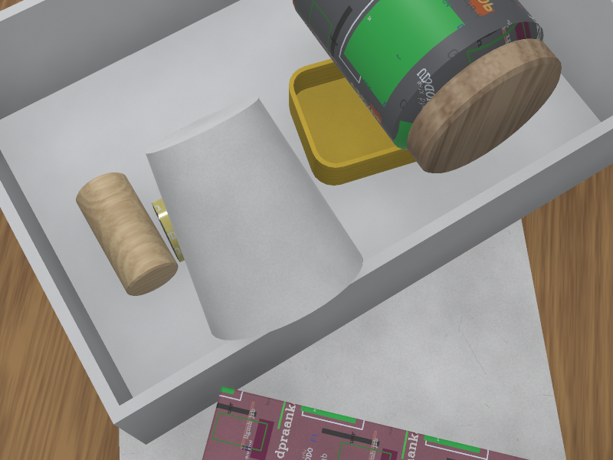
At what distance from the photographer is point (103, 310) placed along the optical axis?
414 mm

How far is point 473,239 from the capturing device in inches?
16.24

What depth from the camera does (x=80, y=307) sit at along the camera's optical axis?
1.299 feet

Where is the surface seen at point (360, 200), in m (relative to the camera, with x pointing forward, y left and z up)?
(0.437, -0.029, 0.016)

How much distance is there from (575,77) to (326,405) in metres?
0.23

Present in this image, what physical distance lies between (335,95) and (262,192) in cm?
15.3

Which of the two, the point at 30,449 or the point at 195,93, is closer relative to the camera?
the point at 30,449

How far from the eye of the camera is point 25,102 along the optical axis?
1.478ft

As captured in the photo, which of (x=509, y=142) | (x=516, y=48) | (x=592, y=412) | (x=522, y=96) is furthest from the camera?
(x=509, y=142)

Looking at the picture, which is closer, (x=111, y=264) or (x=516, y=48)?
(x=516, y=48)

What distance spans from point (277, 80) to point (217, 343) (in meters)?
0.15

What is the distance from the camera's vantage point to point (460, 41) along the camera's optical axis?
0.35m

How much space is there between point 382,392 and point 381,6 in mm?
183

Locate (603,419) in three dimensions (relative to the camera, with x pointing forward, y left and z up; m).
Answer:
(0.401, -0.145, -0.092)

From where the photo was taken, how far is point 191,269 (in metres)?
0.34

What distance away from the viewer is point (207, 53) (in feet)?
1.53

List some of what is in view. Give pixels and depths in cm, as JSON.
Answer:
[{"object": "cup", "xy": [250, 222], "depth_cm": 31.8}]

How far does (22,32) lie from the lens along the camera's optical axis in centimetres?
40.3
